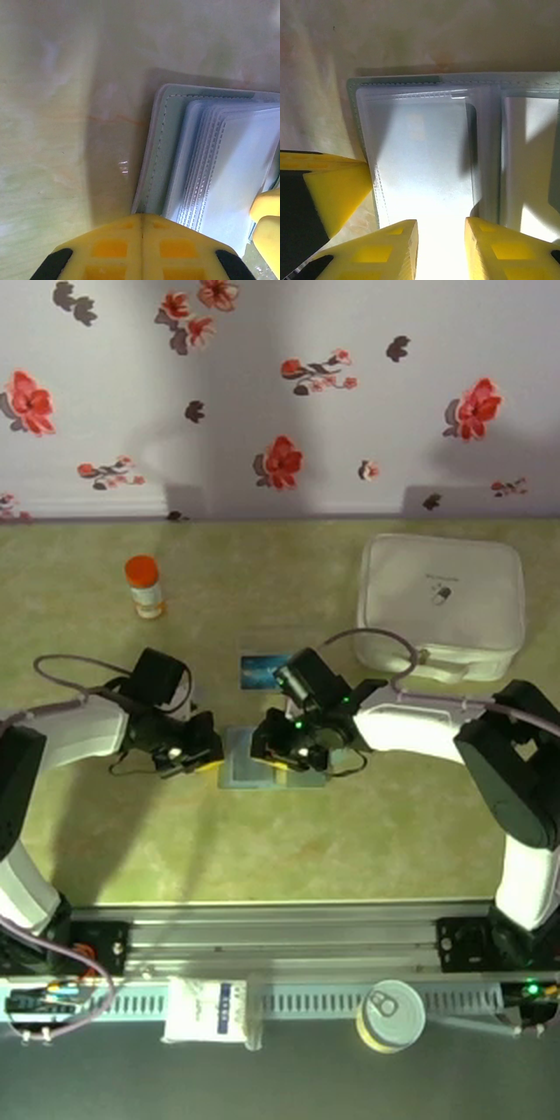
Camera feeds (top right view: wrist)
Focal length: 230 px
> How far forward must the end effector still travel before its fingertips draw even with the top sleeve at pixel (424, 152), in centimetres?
2.8 cm
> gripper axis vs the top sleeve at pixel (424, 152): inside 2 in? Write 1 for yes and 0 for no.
1
